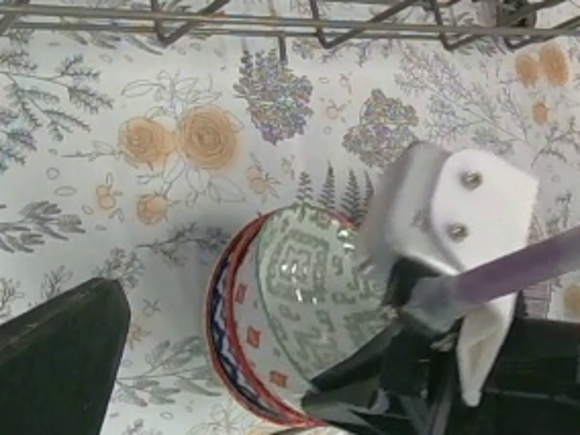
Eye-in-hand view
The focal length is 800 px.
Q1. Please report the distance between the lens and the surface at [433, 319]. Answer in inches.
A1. 8.8 in

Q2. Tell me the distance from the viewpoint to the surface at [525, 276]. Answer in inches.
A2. 7.8 in

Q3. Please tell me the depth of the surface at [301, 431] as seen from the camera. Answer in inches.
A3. 19.4 in

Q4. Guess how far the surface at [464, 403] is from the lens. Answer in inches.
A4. 10.2 in

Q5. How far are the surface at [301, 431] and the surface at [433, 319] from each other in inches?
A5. 11.5 in

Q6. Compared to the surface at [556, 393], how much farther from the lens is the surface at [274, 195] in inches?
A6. 9.7 in

